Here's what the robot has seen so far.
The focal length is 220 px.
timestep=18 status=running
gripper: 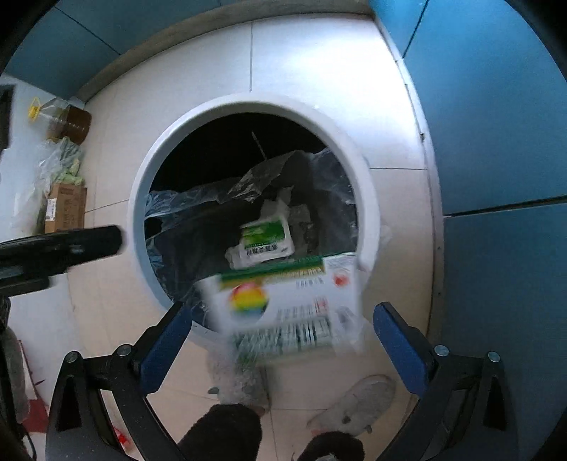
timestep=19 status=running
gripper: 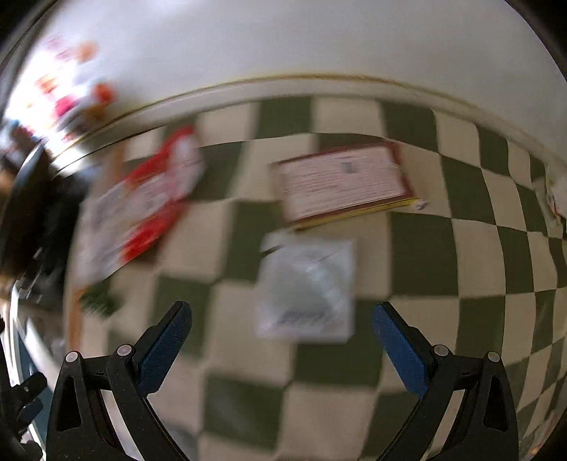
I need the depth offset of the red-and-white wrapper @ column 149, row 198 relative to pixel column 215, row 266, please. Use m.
0.032
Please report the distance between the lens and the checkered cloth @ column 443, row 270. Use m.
0.175
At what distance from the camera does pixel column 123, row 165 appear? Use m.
0.282
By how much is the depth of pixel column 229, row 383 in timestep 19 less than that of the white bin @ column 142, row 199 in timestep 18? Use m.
0.026
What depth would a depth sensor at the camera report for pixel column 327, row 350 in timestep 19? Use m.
0.169
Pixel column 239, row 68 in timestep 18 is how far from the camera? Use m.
0.426
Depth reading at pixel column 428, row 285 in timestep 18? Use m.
0.376
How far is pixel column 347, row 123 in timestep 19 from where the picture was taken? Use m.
0.246
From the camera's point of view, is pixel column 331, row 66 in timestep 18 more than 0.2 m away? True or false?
True.
